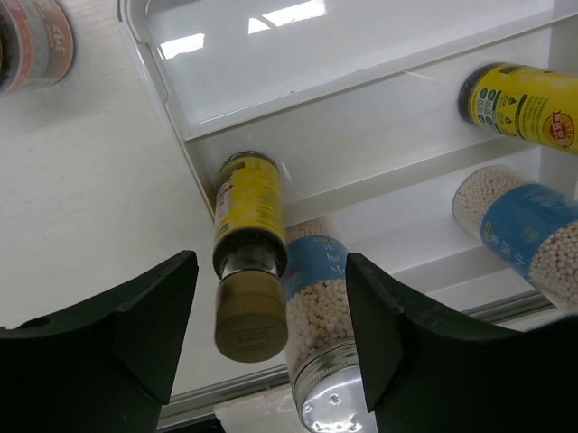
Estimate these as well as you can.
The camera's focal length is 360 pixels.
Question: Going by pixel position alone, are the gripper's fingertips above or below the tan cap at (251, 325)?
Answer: In the photo, the gripper's fingertips are above the tan cap at (251, 325).

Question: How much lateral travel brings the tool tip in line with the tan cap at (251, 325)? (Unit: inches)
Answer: 0.2 inches left, roughly.

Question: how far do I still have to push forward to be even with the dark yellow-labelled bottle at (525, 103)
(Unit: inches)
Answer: Around 3.8 inches to go.

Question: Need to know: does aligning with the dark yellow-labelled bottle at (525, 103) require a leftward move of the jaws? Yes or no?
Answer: no

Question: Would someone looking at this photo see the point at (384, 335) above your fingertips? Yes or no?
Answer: No.

